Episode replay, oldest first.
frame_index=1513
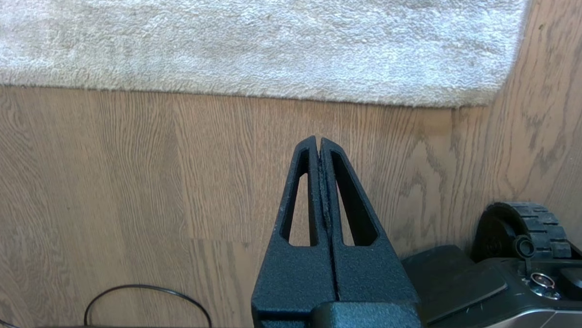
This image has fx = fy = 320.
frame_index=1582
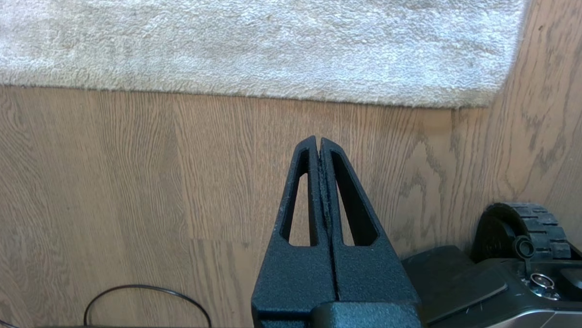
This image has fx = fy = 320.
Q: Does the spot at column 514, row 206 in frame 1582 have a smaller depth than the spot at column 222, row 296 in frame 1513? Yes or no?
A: Yes
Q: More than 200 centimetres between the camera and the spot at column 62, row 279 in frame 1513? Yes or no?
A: No
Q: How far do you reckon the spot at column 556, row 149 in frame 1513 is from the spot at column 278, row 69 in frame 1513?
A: 45.2 centimetres
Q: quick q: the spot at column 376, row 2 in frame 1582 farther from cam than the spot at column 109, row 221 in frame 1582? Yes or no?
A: No
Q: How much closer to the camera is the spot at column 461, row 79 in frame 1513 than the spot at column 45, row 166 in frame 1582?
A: 12.7 centimetres
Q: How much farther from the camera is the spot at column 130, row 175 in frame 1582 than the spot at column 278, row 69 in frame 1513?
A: 9.6 centimetres
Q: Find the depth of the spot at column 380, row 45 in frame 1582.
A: 43.5 centimetres
